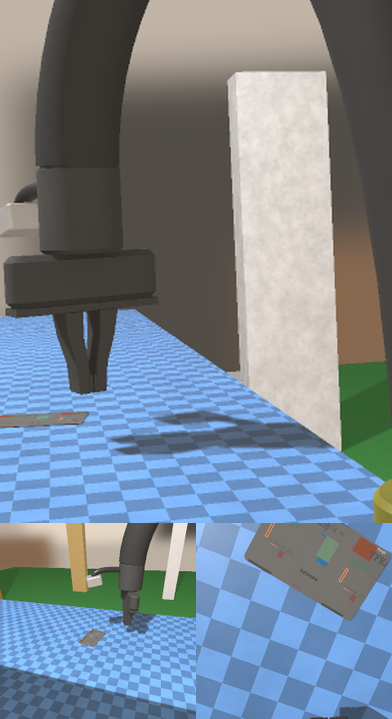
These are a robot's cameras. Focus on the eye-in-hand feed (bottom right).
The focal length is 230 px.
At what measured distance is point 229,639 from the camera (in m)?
0.17

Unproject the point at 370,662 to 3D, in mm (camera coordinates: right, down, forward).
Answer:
(57, 31, 170)

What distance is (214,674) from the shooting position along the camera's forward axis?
0.581 feet

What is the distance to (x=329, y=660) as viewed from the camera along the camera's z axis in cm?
17.1

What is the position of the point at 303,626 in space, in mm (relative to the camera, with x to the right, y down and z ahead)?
(7, 4, 168)

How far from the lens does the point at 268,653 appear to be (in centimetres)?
17.2

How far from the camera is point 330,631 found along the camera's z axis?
16.7 cm

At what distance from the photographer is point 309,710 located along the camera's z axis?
0.18m

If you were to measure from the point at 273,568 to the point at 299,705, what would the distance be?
103 mm

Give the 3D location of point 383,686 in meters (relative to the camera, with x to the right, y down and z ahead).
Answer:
(0.068, 0.050, 0.173)

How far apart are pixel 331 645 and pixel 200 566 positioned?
10.6 cm

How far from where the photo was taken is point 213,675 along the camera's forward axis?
0.581 feet

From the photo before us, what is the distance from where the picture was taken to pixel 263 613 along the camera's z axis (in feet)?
0.55

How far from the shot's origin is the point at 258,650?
17.2cm
